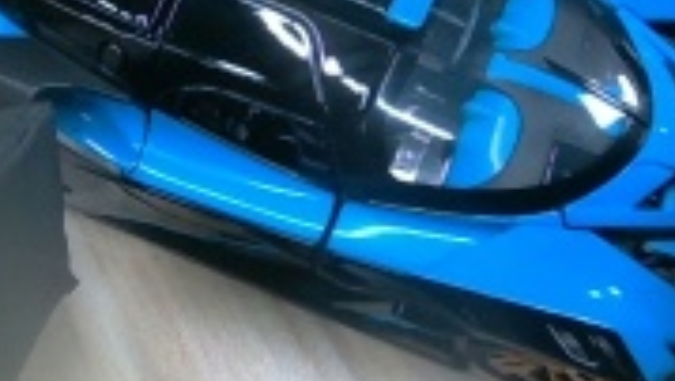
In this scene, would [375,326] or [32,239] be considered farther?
[375,326]

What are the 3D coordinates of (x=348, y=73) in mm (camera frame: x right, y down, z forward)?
(1, -14, 94)

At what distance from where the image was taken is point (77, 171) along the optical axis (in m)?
0.102

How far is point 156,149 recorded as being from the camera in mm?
96

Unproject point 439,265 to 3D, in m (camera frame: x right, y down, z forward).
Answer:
(0.011, 0.008, 0.092)

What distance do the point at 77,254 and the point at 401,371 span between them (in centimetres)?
4.7

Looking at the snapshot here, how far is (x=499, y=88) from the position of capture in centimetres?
9.9

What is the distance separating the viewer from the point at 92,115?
0.320 ft

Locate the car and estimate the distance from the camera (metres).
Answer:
(280, 39), 0.094 metres

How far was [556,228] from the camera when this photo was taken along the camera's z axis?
0.096 metres

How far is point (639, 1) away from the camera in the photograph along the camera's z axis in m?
0.108

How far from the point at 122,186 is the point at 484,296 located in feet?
0.144

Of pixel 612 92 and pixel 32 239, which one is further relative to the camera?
pixel 612 92

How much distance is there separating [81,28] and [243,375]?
0.162 ft

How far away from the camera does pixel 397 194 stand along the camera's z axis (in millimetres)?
94

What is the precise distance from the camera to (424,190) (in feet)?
0.311
